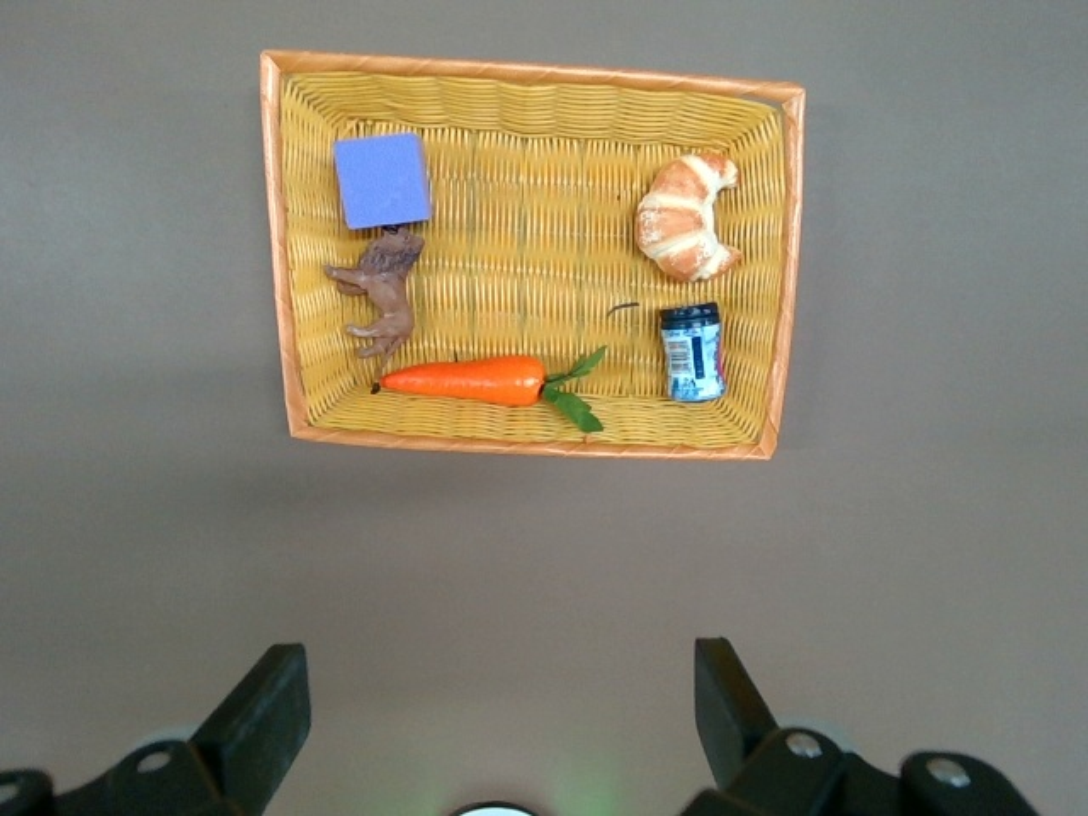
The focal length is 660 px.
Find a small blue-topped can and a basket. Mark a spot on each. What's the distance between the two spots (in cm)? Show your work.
Small blue-topped can: at (689, 327), depth ≈ 52.7 cm
Basket: at (546, 153), depth ≈ 53.3 cm
Difference across the image ≈ 18.2 cm
Depth difference = 53.3 - 52.7 = 0.6 cm
Total distance = sqrt(difference across the image^2 + depth difference^2) = sqrt(18.2^2 + 0.6^2) = 18.2 cm
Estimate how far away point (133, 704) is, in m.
0.627
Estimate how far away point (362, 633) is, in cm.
61.8
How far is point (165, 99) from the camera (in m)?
0.516
